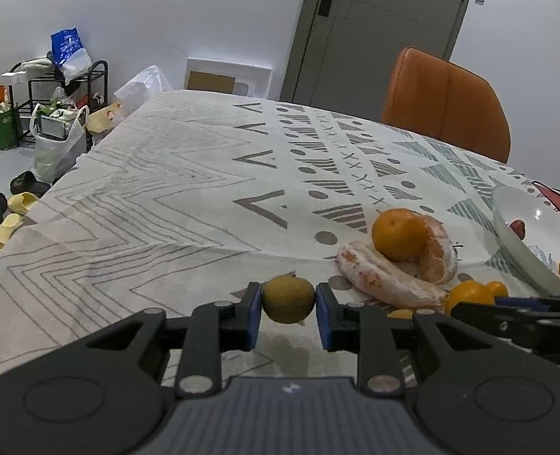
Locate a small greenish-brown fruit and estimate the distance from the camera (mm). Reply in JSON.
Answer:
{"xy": [288, 300], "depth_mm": 133}

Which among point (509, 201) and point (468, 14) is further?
point (468, 14)

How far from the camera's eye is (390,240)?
0.228 metres

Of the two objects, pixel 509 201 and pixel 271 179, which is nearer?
pixel 271 179

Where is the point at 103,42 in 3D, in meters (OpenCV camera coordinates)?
(-0.964, -0.980, 1.321)

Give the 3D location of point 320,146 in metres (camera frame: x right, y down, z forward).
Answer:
(0.049, -0.097, 0.375)

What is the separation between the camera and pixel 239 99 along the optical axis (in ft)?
1.513

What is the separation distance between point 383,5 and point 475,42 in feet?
1.700

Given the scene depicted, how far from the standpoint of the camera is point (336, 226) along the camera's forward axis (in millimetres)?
256

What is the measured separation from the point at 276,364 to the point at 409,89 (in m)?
0.712

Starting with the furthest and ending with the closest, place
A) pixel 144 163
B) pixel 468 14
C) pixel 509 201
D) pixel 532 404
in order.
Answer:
pixel 468 14 > pixel 509 201 > pixel 144 163 > pixel 532 404

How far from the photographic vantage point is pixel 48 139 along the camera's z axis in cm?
118.4

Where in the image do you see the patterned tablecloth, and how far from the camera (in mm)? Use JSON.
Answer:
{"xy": [165, 194], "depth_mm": 241}

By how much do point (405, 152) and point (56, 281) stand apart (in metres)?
0.437

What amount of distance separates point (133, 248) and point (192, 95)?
0.330 meters

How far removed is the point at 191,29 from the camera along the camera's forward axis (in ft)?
4.437

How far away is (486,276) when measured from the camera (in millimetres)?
246

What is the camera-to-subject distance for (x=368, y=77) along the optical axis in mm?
1538

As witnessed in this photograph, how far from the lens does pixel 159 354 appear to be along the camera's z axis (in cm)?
8.4

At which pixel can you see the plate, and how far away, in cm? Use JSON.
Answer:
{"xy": [527, 211], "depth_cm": 33.8}

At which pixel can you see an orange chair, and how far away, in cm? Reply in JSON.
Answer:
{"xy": [445, 104], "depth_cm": 74.9}
